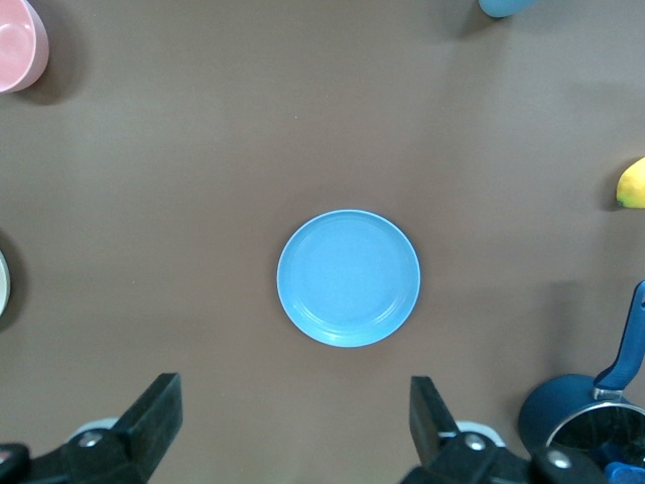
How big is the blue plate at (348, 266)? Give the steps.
Real size ≈ 20.0 cm
Edge pixels: (277, 278), (419, 278)
Apparent size = 419 - 277 = 142 px
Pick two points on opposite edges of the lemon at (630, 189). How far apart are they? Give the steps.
Real size ≈ 5.4 cm
Edge pixels: (630, 165), (630, 207)
Apparent size = 207 - 165 = 42 px
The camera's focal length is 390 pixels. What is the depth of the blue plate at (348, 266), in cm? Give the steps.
Distance from the camera = focal length * real size / apparent size = 390 * 20.0 / 142 = 54.9 cm
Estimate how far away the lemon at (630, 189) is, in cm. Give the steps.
Distance from the camera = focal length * real size / apparent size = 390 * 5.4 / 42 = 50.1 cm
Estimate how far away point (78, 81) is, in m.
0.519
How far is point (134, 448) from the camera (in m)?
0.114
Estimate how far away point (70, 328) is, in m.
0.590
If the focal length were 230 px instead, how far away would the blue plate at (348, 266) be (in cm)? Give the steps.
Distance from the camera = focal length * real size / apparent size = 230 * 20.0 / 142 = 32.4 cm
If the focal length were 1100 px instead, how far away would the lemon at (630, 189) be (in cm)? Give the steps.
Distance from the camera = focal length * real size / apparent size = 1100 * 5.4 / 42 = 141.4 cm
